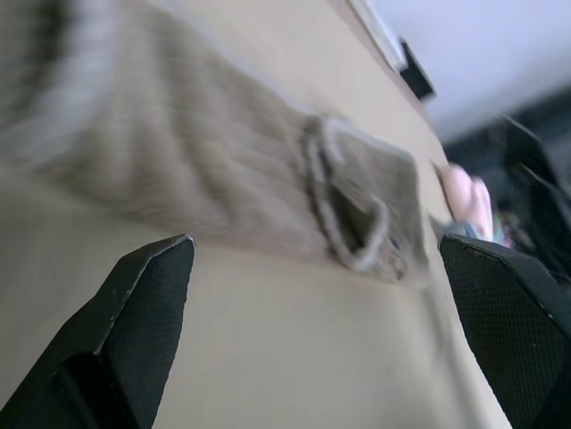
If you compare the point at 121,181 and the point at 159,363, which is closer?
the point at 159,363

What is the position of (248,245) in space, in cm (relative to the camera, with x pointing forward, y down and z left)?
(14.3, 1.2, 1.5)

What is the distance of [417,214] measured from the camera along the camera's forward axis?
30.5 centimetres

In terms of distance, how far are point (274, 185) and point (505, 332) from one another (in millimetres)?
125

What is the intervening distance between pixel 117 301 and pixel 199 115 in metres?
0.101

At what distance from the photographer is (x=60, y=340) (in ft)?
0.187

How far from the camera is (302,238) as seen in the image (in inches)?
7.23

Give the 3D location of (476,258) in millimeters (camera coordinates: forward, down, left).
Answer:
(83, 10, -46)

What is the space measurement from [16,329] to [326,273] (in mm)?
143

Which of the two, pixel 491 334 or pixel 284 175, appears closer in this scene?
pixel 491 334

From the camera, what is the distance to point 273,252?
0.516 feet

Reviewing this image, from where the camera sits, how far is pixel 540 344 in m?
0.061

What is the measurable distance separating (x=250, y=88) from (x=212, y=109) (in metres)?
0.042

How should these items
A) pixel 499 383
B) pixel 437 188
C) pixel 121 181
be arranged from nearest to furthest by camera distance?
1. pixel 499 383
2. pixel 121 181
3. pixel 437 188

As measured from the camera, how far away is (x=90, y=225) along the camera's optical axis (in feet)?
0.318

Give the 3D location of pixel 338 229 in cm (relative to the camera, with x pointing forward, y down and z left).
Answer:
(20.6, 0.8, -3.2)

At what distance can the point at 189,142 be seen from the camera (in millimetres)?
133

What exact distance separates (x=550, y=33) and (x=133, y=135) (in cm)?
105.5

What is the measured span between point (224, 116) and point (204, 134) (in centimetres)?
2.2

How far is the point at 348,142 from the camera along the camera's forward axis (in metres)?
0.250

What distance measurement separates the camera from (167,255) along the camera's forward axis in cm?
8.1

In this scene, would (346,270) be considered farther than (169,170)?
Yes

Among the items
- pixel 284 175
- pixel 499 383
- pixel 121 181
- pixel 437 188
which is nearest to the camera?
pixel 499 383
